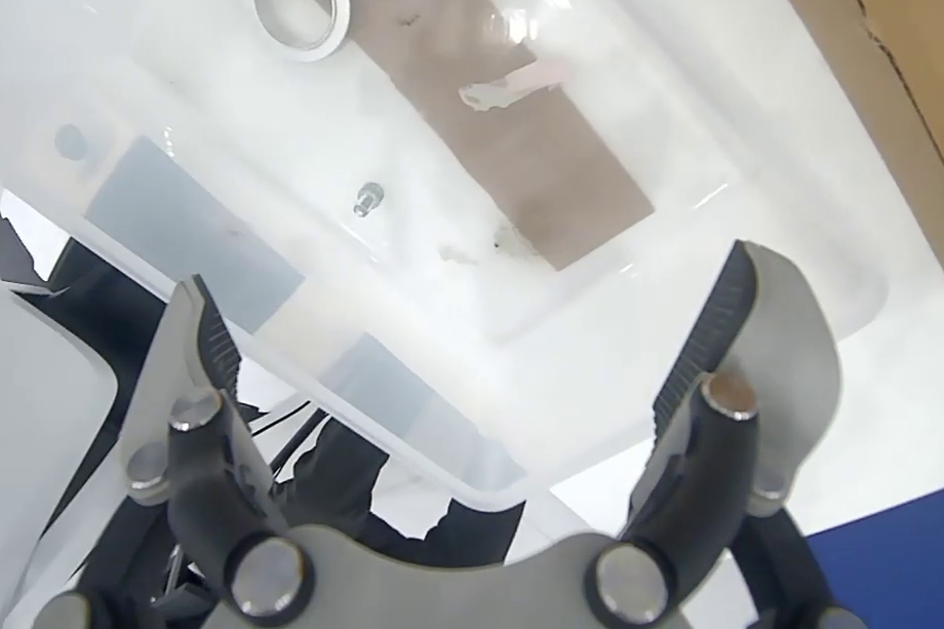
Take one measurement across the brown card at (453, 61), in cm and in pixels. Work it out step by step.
True span ≈ 5.6 cm
Edges: (408, 100), (503, 20)
Apparent span = √((503 − 408)² + (100 − 20)²) = 124 px
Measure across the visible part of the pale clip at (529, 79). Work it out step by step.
True span ≈ 4.7 cm
Edges: (467, 103), (565, 66)
Apparent span = √((565 − 467)² + (103 − 66)²) = 105 px
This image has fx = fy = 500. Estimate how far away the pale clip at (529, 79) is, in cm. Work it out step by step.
Depth = focal length × true span ÷ apparent span = 500 × 4.7 ÷ 105 = 22.4 cm
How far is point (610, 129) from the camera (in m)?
0.236
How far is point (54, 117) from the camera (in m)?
0.203
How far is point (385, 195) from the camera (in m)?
0.268
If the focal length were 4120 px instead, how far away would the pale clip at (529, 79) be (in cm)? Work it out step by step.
Depth = focal length × true span ÷ apparent span = 4120 × 4.7 ÷ 105 = 184.4 cm
